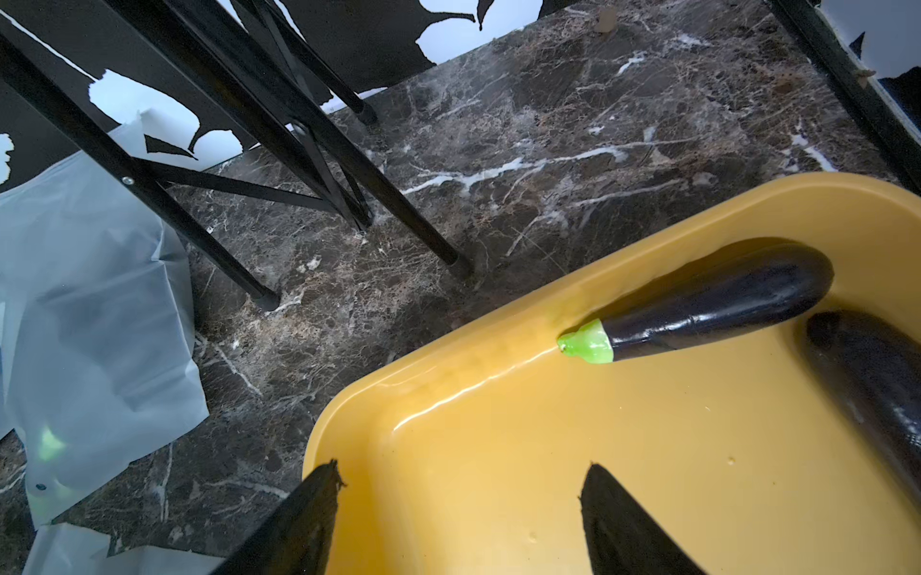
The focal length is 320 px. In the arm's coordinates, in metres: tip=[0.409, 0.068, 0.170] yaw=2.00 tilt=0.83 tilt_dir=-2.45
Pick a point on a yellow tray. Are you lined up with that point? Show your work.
Yellow tray: pixel (498, 448)
Going straight down, the gripper lands at: (514, 441)
Offset right in the image ≈ -0.012 m
Offset up in the image ≈ -0.004 m
Image right, in the arm's axes = (cos(yaw), sin(yaw)) = (cos(2.00), sin(2.00)) = (-0.416, 0.909)
Image up, in the arm's axes = (-sin(yaw), cos(yaw)) = (-0.909, -0.416)
Move = offset right * image right + offset up * image up = -0.012 * (-0.416, 0.909) + (-0.004) * (-0.909, -0.416) = (0.009, -0.009) m
New position = tip + move = (0.409, 0.068) + (0.009, -0.009) = (0.418, 0.059) m
Distance to move = sqrt(0.009^2 + (-0.009)^2) = 0.013 m
Lined up (within 0.02 m)? 0.013 < 0.02, so yes
